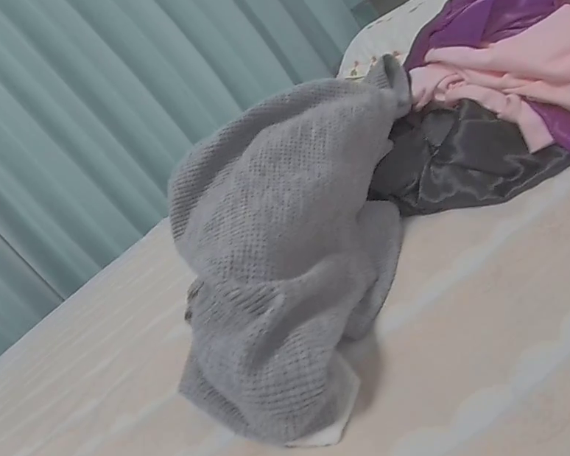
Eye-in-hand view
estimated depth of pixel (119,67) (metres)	1.219
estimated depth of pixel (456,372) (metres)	0.150
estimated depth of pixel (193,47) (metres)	1.262
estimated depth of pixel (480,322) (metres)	0.166
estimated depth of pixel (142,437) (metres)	0.216
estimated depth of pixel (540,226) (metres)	0.198
